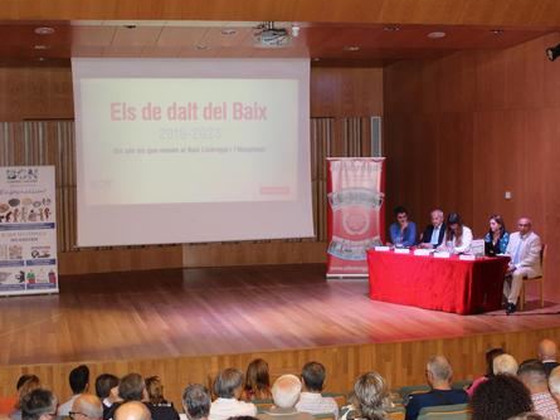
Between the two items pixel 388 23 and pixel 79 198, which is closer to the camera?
pixel 388 23

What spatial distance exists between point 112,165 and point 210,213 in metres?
1.41

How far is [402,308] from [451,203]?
302cm

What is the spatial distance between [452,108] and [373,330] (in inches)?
184

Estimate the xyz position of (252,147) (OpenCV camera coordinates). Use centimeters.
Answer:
(-36, -80, 1175)

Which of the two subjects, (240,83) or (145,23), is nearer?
(145,23)

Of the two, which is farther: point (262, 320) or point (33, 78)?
point (33, 78)

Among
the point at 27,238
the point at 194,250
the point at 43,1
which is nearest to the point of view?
the point at 43,1

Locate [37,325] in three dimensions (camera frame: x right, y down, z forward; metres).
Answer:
(-2.63, 1.25, 9.91)

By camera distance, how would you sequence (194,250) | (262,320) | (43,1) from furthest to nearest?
(194,250)
(262,320)
(43,1)

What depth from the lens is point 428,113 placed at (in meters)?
13.7

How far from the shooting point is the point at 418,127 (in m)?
14.1

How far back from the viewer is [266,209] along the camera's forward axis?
470 inches

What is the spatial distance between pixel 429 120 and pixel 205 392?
974cm

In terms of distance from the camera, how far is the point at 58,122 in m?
14.1

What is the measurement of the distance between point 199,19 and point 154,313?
12.8 ft

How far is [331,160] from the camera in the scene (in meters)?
12.5

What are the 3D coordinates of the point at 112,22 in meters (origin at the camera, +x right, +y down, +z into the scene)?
(-1.54, -1.73, 8.37)

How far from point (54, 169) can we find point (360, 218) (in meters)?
4.37

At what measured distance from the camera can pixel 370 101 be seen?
50.4ft

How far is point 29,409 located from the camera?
15.3 feet

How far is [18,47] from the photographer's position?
37.0 feet

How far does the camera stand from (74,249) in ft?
46.7
